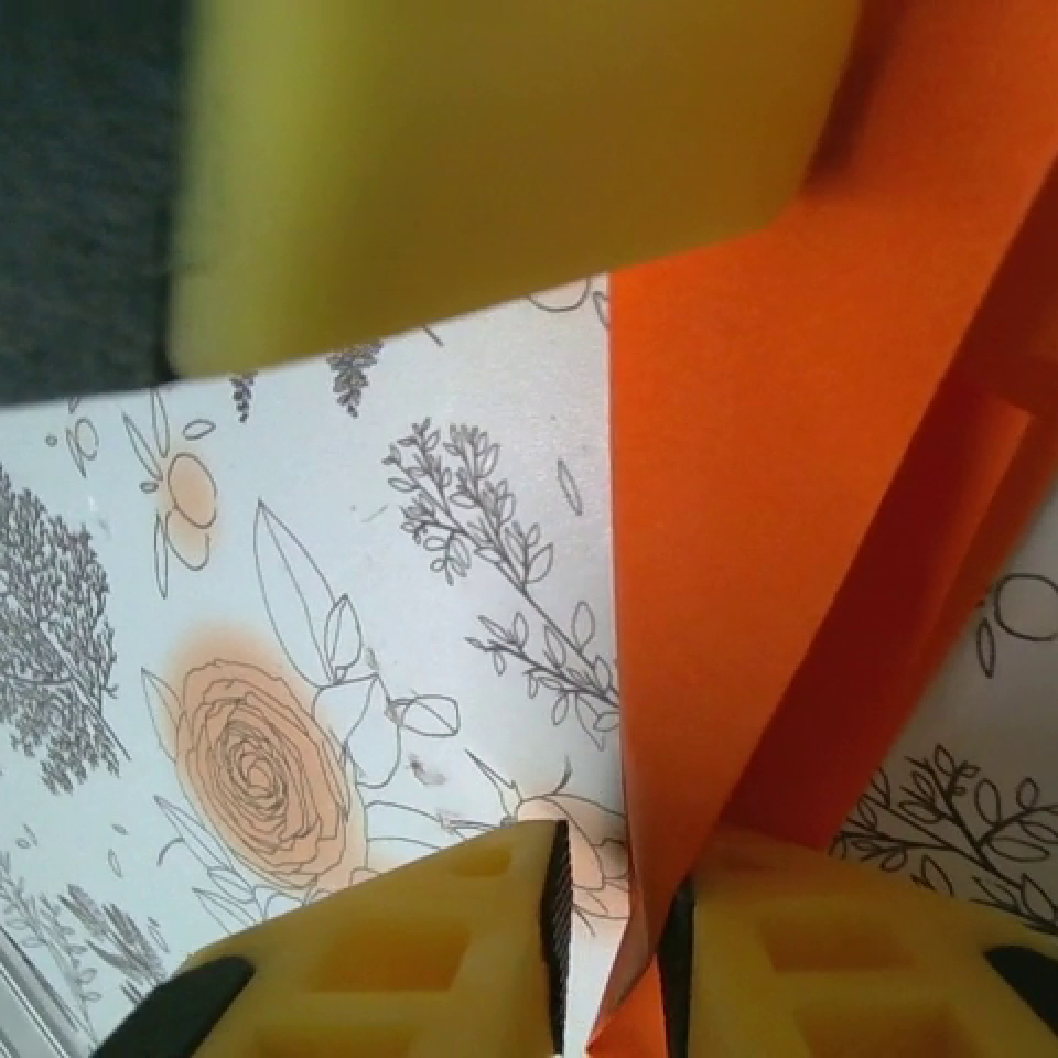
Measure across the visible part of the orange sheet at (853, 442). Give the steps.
Real size ≈ 3.8 cm
Endpoints: (613, 293), (1014, 542)
Size in pixels = √((1014 − 613)² + (542 − 293)²) = 472 px
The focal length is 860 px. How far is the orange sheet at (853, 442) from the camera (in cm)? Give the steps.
Distance = focal length × real size ÷ size in pixels = 860 × 3.8 ÷ 472 = 6.9 cm
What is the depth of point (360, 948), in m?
0.069
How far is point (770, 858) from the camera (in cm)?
7.8
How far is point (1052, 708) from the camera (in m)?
0.071
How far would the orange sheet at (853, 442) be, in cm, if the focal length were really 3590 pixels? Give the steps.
Distance = focal length × real size ÷ size in pixels = 3590 × 3.8 ÷ 472 = 28.9 cm
